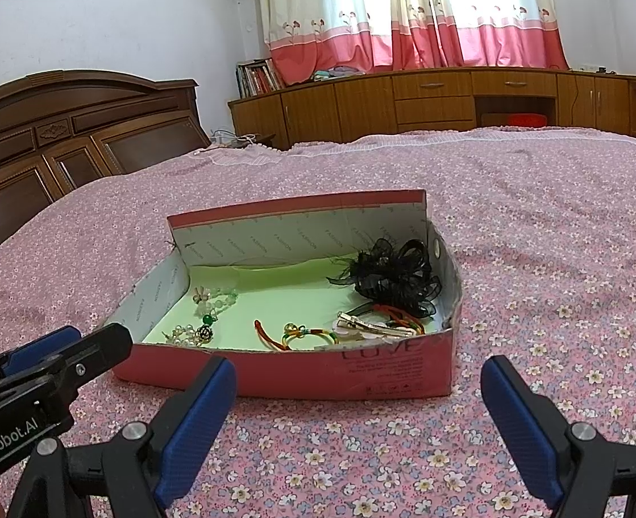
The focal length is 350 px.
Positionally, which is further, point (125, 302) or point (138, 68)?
point (138, 68)

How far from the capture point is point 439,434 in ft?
0.54

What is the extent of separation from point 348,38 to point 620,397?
8.268ft

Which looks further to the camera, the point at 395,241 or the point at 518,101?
the point at 518,101

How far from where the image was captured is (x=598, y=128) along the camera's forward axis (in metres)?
1.52

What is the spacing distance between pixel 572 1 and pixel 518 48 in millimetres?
703

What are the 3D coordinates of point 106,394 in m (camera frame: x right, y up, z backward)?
(-0.182, -0.111, -0.240)

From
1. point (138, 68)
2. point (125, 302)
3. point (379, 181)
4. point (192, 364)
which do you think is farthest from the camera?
point (138, 68)

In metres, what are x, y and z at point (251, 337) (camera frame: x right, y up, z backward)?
(-0.055, -0.063, -0.277)

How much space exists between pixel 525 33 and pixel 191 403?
8.866 ft

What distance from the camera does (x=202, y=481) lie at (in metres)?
0.17

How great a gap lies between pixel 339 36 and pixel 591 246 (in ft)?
7.81

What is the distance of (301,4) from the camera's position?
2.00 metres

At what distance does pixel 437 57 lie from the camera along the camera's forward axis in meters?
1.98

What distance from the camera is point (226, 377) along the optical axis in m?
0.10

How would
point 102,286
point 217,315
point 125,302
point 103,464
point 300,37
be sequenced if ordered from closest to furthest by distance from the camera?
point 103,464 → point 125,302 → point 217,315 → point 102,286 → point 300,37

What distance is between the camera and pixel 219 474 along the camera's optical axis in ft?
0.55

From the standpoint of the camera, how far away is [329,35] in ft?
6.88

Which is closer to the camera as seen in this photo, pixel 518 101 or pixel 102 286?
pixel 102 286

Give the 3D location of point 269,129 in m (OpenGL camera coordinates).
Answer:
(-0.339, 0.868, -2.238)

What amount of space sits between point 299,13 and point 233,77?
0.67 metres

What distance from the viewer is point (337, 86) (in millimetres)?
2023

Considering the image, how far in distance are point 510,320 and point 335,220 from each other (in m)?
0.17
